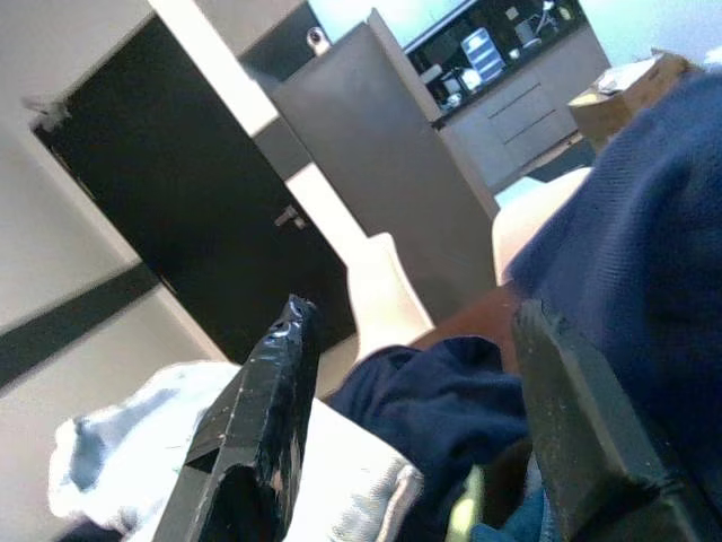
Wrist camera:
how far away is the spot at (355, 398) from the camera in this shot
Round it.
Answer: 0.31 m.
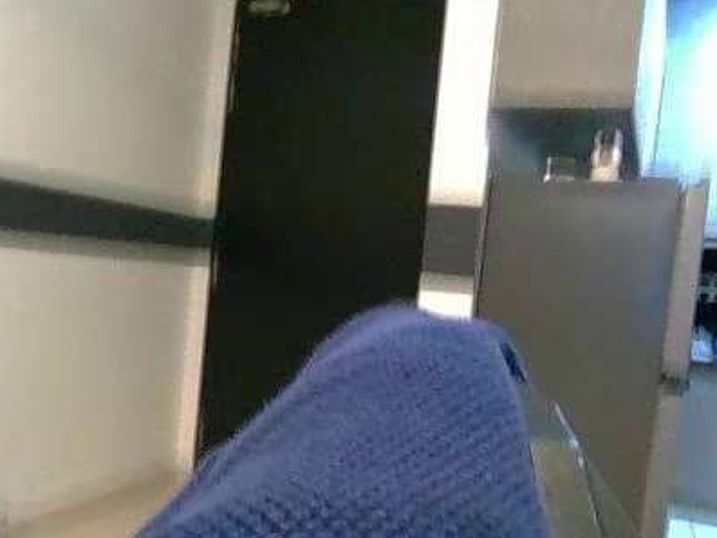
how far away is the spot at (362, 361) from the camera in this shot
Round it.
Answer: 0.08 m.
